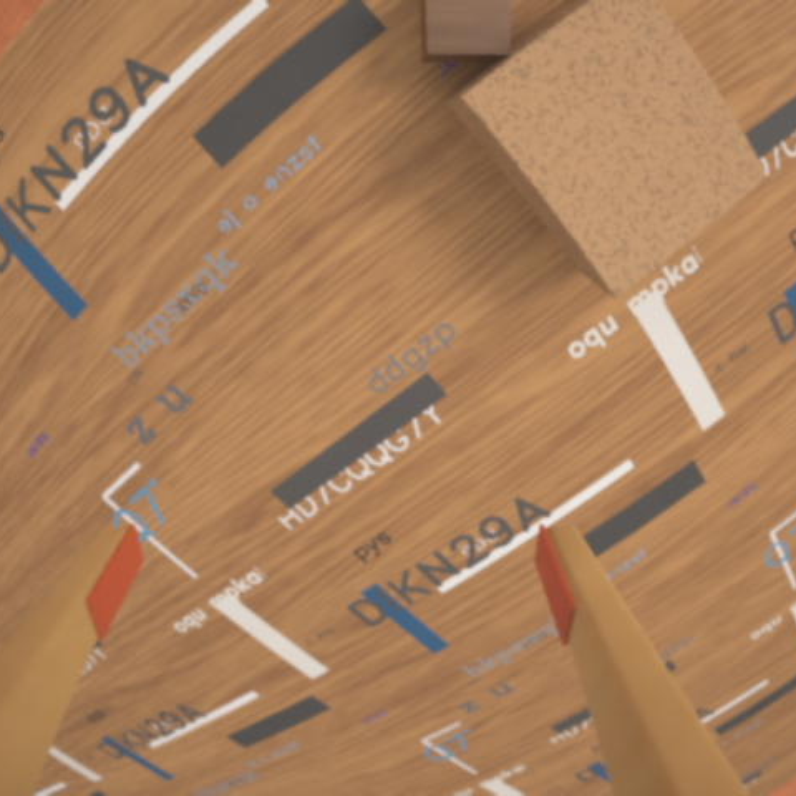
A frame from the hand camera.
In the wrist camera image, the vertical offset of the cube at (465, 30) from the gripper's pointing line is 5.1 in up.
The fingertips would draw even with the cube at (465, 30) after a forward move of 8.2 in.
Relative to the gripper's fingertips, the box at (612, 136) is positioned 4.5 in right, 3.2 in up and 7.5 in forward.
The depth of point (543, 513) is 16.4 in.
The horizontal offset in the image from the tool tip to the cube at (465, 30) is 1.9 in right.
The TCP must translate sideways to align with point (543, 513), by 4.6 in right.
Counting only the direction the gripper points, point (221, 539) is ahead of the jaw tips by 10.3 in.
